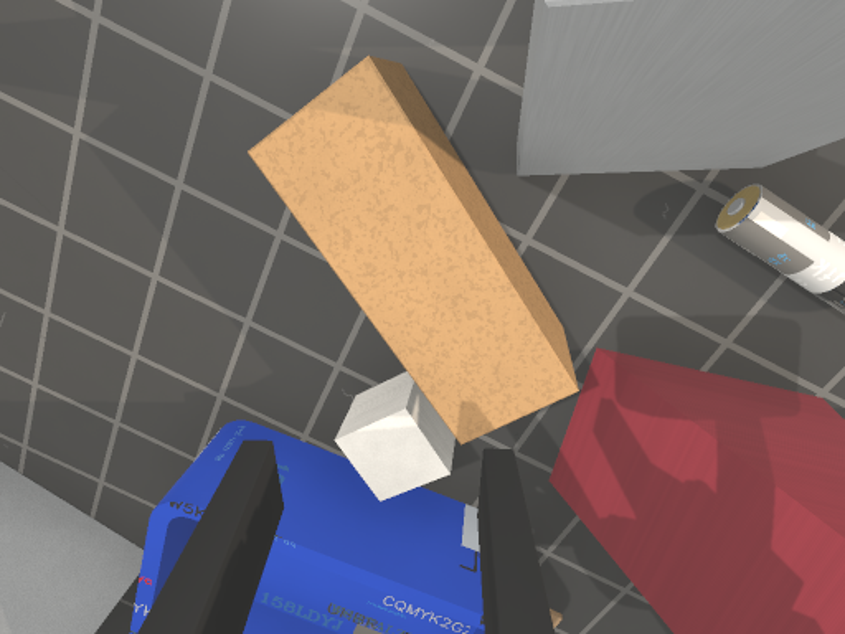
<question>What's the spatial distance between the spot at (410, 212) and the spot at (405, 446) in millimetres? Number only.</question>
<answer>109</answer>
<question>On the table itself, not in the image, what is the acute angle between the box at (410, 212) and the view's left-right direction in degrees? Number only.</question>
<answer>56</answer>
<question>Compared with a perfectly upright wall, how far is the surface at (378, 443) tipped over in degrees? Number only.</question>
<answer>90</answer>
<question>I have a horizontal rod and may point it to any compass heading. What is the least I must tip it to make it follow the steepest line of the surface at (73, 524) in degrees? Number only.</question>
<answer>90</answer>
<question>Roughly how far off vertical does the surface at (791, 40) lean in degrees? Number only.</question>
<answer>17</answer>
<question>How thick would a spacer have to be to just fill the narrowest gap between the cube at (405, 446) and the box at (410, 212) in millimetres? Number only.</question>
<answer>19</answer>
